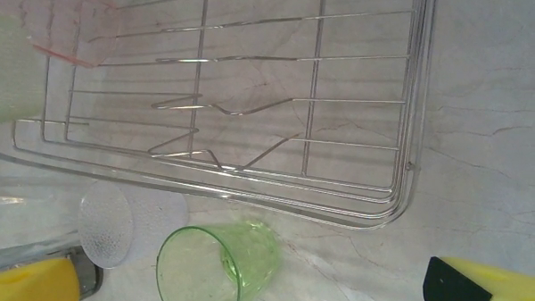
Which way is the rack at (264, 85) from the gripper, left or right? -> right
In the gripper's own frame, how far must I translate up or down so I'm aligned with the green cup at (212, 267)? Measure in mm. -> down by 160 mm
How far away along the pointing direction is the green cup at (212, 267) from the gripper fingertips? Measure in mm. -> 160 mm
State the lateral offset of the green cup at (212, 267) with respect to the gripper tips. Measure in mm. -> left by 31 mm
